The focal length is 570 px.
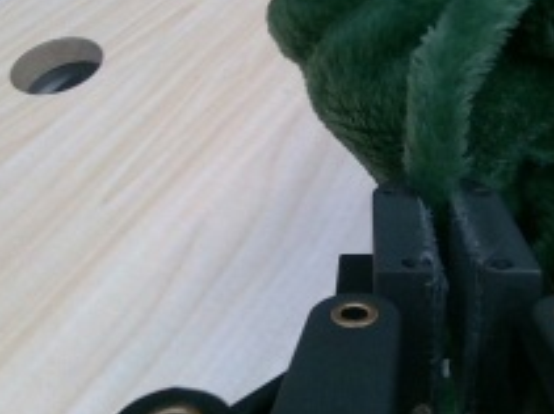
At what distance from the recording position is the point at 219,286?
9.53 inches

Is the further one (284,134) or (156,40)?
(156,40)

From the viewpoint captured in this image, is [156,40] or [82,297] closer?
[82,297]

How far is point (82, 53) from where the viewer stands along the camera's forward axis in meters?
0.362

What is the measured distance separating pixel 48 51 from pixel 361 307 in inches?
13.34

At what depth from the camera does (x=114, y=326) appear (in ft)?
0.783

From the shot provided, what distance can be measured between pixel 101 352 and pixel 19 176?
109 millimetres

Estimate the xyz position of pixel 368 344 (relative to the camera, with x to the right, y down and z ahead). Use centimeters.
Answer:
(1.1, 1.6, 6.5)

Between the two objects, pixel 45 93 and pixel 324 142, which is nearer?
pixel 324 142

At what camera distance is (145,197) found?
27.7cm

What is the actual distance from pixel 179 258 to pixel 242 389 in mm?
66

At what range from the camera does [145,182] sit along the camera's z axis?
0.283m

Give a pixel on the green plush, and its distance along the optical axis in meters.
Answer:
[439, 45], 0.088 meters

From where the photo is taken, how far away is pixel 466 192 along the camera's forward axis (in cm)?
9.5

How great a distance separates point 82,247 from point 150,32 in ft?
0.493

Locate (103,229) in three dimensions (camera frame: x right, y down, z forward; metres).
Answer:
(-0.074, 0.010, 0.269)

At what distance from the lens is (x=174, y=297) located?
9.55 inches

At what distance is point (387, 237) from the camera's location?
8.5 centimetres
